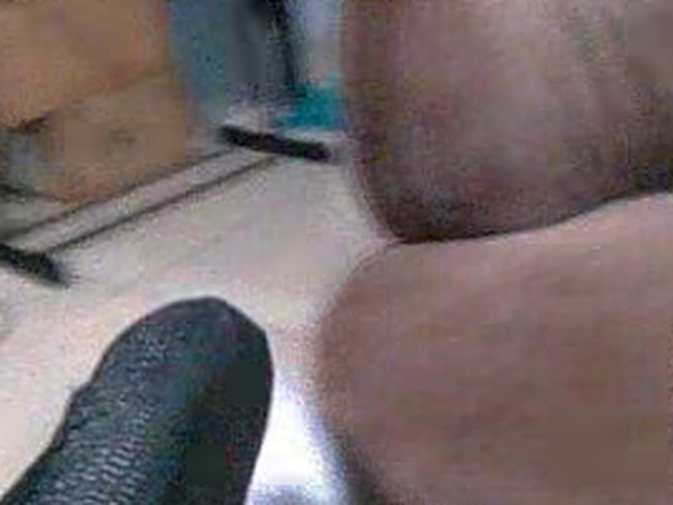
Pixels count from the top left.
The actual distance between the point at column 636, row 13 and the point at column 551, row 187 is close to 0.16m.
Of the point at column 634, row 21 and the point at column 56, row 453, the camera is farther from the point at column 634, row 21.
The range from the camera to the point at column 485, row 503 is 0.56m.
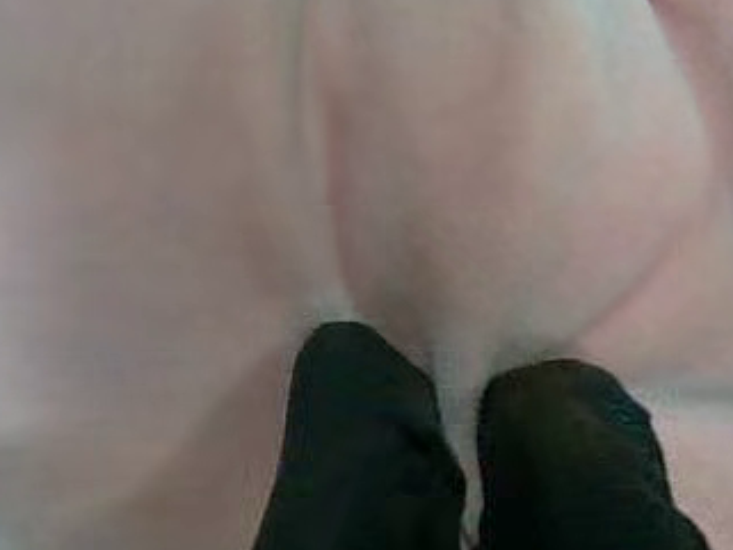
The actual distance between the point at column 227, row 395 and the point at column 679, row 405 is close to 0.05m.
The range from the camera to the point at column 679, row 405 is 0.10m.
